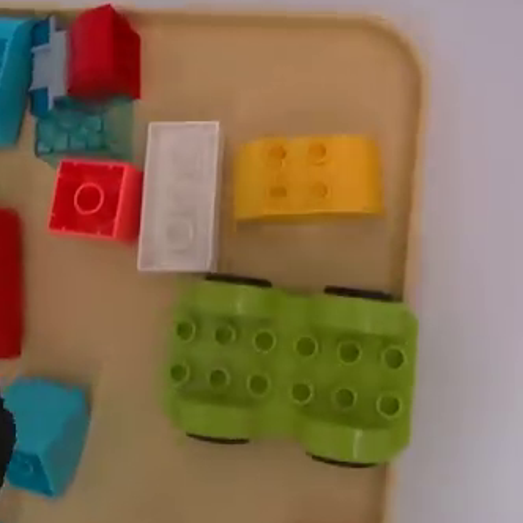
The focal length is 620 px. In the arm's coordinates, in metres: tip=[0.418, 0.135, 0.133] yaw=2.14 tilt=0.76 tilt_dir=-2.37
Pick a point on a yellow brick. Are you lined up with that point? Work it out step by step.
Yellow brick: pixel (306, 180)
Where the gripper would land if it went straight down: (374, 388)
Offset right in the picture ≈ -0.023 m
Offset up in the picture ≈ 0.079 m
Picture right, in the arm's axes = (cos(yaw), sin(yaw)) = (cos(2.14), sin(2.14)) = (-0.539, 0.842)
Picture up, in the arm's axes = (-sin(yaw), cos(yaw)) = (-0.842, -0.539)
Move = offset right × picture right + offset up × picture up = -0.023 × (-0.539, 0.842) + 0.079 × (-0.842, -0.539) = (-0.054, -0.062) m
New position = tip + move = (0.418, 0.135) + (-0.054, -0.062) = (0.364, 0.073) m
Length of the move = √((-0.054)² + (-0.062)²) = 0.082 m
Lined up (within 0.02 m)? 0.082 ≥ 0.02, so no
